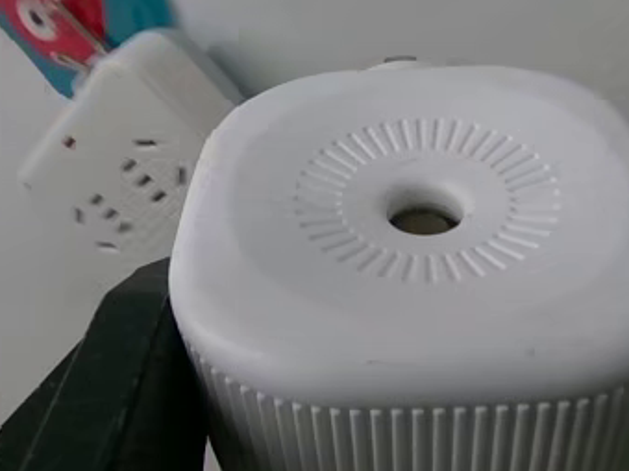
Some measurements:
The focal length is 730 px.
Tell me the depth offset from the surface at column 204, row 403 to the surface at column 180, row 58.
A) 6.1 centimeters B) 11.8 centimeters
B
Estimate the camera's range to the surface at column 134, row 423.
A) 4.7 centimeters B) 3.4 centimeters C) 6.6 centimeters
C
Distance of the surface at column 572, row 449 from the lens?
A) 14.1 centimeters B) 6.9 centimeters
B
